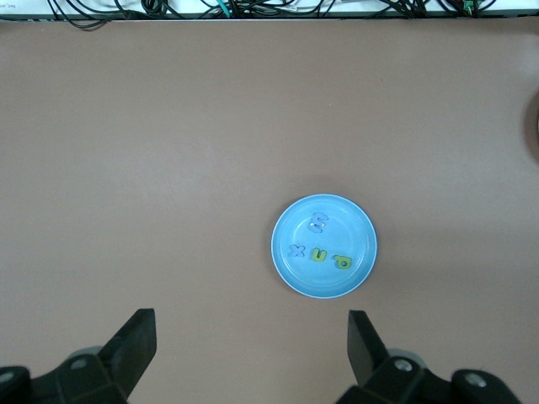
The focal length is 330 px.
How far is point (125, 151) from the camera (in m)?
0.661
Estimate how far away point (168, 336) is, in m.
0.661
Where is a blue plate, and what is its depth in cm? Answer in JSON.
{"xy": [324, 236], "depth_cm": 64.1}
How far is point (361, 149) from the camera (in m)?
0.643
